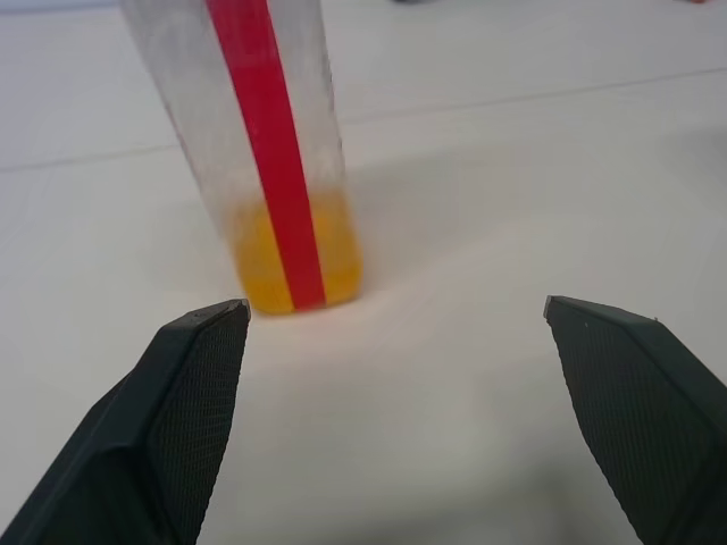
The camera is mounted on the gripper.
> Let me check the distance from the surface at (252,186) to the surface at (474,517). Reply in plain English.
roughly 10.2 centimetres
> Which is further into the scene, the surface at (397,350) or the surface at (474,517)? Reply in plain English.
The farther one is the surface at (397,350).
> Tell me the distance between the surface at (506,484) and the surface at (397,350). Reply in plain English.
It comes to 4.9 centimetres.
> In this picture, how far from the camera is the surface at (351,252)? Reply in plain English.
I'd say 15.9 centimetres.
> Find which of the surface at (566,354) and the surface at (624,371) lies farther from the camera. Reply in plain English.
The more distant is the surface at (566,354).
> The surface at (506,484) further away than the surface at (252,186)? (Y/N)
N
